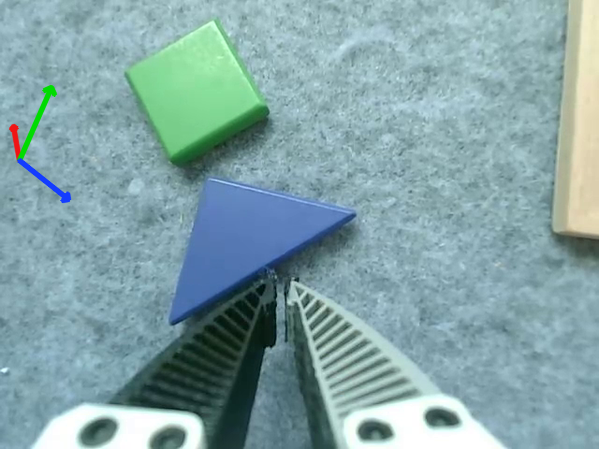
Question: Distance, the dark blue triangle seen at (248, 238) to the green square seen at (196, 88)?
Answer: 5.1 cm

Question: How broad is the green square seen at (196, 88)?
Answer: Best guess: 3.5 cm.

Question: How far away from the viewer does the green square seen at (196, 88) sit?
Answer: Roughly 13.4 cm from the viewpoint.

